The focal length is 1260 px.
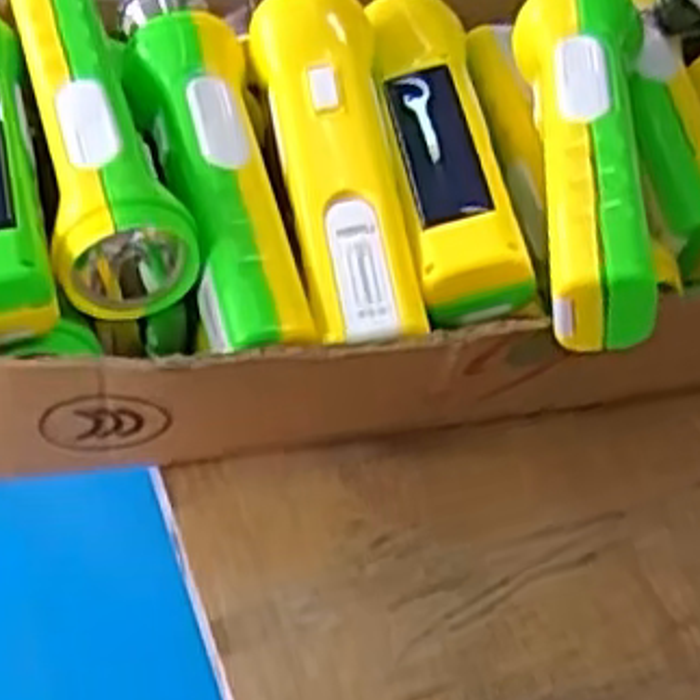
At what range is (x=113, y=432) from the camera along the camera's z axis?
46.3 cm

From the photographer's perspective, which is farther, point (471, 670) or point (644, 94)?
point (644, 94)

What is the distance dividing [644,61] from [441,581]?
0.238 meters

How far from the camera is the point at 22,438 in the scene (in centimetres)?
45.9

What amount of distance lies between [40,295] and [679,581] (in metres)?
0.258

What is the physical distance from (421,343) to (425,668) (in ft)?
0.381

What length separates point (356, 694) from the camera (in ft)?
1.433

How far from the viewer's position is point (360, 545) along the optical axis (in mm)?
477

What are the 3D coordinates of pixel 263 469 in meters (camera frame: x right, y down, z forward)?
(-0.034, 0.047, 0.498)

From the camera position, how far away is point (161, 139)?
50.1 cm

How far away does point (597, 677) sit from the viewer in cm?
44.8

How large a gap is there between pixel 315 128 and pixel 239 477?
141mm

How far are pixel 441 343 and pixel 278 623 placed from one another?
11.7 centimetres

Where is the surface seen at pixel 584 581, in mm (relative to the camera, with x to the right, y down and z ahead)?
(88, 87, 474)

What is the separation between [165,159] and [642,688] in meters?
0.270

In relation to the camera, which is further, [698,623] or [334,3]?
[334,3]

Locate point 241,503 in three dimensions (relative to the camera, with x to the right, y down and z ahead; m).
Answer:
(-0.042, 0.059, 0.482)

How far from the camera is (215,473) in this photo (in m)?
0.490

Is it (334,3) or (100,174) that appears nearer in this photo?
(100,174)

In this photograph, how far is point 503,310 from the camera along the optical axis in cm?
47.9

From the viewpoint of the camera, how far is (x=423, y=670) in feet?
1.467
